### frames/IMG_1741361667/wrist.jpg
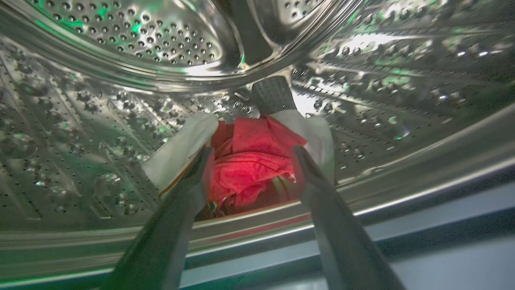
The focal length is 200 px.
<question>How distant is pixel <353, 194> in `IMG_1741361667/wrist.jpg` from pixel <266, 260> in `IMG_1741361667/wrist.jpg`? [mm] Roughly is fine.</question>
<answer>about 85 mm</answer>
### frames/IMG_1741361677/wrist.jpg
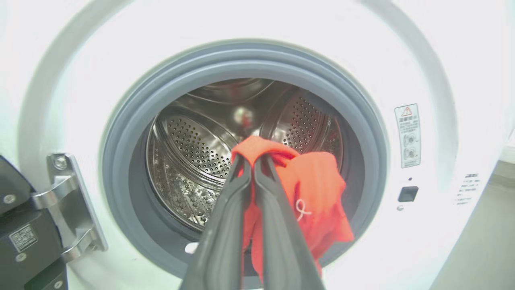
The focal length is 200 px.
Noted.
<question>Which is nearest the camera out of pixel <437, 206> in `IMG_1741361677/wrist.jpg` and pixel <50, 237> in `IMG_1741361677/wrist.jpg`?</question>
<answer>pixel <50, 237> in `IMG_1741361677/wrist.jpg`</answer>
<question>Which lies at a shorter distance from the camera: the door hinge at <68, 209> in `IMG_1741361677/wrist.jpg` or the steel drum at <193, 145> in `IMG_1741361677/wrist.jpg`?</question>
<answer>the door hinge</answer>
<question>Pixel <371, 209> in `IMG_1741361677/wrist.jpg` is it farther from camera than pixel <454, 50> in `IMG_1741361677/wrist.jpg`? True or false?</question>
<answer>true</answer>
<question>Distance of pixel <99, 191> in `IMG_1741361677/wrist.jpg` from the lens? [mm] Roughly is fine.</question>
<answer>about 227 mm</answer>
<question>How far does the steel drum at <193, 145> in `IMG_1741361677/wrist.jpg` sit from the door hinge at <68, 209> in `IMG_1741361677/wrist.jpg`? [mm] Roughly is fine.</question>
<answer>about 420 mm</answer>
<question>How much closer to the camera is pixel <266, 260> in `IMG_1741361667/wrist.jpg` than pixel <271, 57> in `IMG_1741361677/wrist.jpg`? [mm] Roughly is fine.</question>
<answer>31 mm</answer>
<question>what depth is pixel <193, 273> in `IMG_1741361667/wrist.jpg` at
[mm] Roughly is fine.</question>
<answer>about 142 mm</answer>
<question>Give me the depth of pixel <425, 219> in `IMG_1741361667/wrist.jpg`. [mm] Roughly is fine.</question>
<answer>about 123 mm</answer>
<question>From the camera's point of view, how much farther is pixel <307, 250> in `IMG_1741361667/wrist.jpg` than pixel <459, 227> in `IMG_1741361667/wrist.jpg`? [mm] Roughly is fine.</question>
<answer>about 38 mm</answer>
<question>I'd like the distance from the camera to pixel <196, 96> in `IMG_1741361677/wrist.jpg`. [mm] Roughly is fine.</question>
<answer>about 568 mm</answer>
